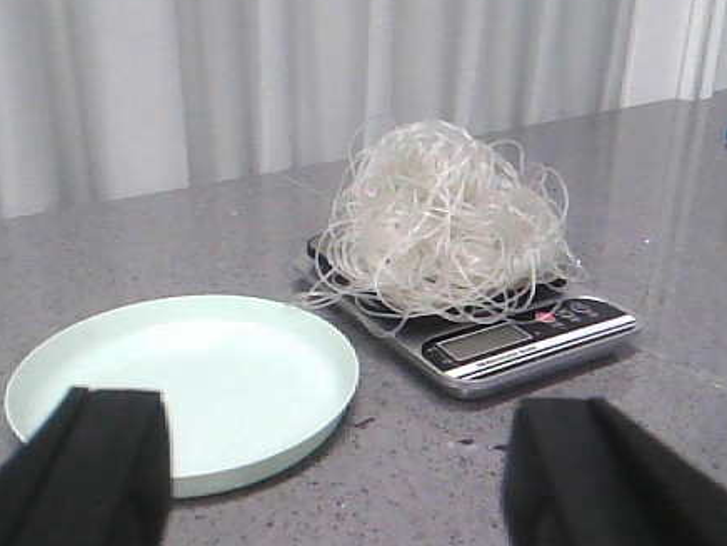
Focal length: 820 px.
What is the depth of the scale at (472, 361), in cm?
49.1
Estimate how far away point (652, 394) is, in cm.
45.8
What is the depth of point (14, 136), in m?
0.72
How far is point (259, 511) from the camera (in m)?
0.37
